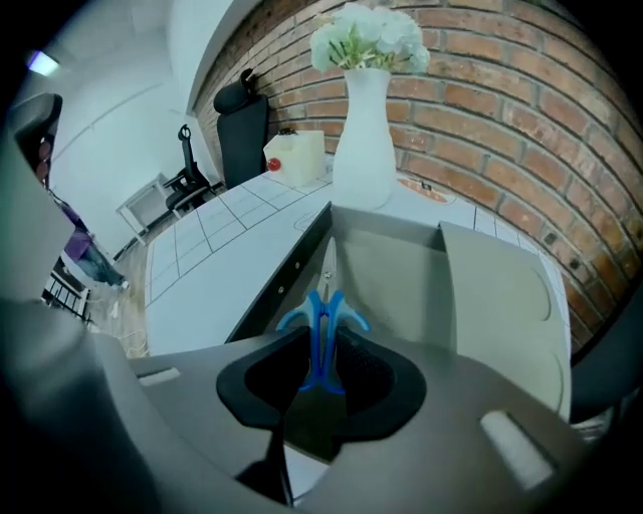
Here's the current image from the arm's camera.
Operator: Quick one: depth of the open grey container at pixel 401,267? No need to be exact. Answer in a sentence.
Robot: The z-distance from the camera to the open grey container at pixel 401,267 is 17cm.
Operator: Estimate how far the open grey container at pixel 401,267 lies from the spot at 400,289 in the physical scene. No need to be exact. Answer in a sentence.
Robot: The 3D distance between the spot at 400,289 and the open grey container at pixel 401,267 comes to 3cm.
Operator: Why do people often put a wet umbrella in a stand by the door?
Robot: It lets the water drip off in one place instead of wetting the floor.
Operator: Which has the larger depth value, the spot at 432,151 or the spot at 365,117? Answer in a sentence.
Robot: For the spot at 432,151 versus the spot at 365,117, the deeper object is the spot at 432,151.
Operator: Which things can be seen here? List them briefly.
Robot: Scissors, open box, vase, flowers, office chairs, a person, table
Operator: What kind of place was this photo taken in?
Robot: It looks like an indoor room with office chairs and a white table.
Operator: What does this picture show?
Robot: A gripper holds a pair of blue-handled scissors over an open grey box on a white table, with a vase of pale flowers behind it.
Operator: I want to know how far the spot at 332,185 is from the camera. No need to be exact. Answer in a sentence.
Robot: In this image, the depth of the spot at 332,185 is roughly 32cm.
